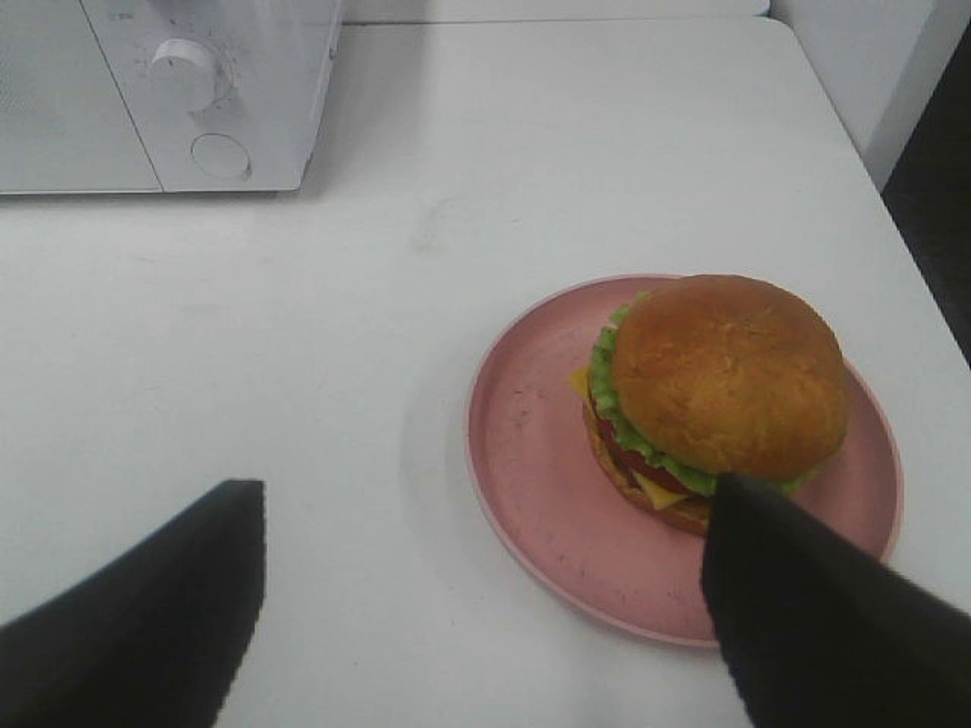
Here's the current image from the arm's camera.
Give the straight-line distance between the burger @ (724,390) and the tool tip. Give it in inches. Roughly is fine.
About 8 in

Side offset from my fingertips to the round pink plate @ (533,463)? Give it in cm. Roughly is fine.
Right by 3 cm

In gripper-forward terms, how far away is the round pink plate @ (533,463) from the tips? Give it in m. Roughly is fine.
About 0.24 m

